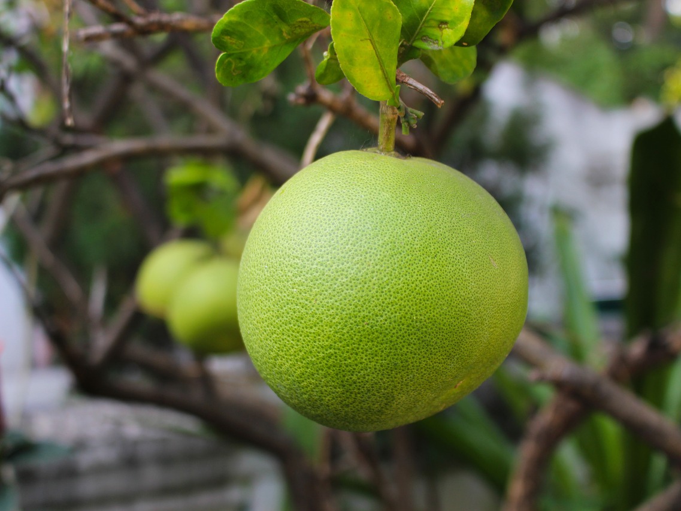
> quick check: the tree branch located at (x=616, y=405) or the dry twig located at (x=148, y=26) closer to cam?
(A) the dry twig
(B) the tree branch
(A) the dry twig
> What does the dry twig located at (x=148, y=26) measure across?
11mm
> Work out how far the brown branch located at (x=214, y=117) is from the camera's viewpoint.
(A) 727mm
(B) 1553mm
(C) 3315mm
(A) 727mm
